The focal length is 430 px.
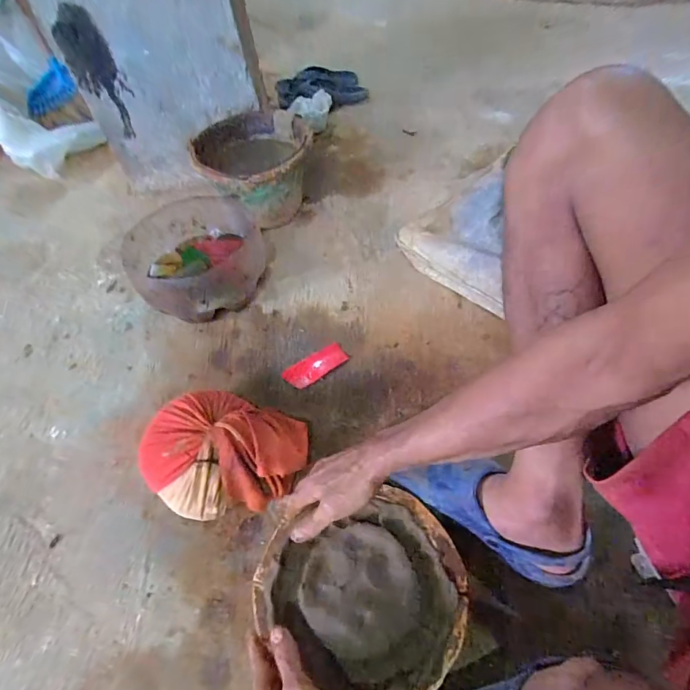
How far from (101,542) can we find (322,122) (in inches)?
42.99

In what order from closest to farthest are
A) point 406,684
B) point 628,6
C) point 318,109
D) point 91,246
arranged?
point 406,684
point 91,246
point 318,109
point 628,6

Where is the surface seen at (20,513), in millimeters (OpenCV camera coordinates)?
(-456, 237, 604)

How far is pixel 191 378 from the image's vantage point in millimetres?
733

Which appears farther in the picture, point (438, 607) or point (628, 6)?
point (628, 6)

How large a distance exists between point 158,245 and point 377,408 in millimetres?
542

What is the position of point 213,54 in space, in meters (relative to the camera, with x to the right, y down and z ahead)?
(-0.272, -0.599, 0.885)

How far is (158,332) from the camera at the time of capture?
78.4 cm

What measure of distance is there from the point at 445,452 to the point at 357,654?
23.8cm

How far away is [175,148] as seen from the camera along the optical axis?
992 mm

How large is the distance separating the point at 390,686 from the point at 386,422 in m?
0.318

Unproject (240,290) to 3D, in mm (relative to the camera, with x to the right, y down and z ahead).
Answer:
(-184, -95, 753)

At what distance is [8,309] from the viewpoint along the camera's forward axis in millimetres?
843

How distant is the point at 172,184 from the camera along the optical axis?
1062 mm

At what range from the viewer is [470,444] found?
39.2 cm

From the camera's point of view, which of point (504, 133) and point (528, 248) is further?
point (504, 133)

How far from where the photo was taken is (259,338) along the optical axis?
2.527ft

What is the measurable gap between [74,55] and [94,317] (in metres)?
0.507

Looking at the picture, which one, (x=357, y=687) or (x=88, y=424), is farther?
(x=88, y=424)

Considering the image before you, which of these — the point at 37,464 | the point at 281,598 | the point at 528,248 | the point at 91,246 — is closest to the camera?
the point at 528,248

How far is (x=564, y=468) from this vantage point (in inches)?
17.14

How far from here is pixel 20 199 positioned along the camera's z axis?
3.846ft

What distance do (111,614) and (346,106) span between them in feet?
4.203
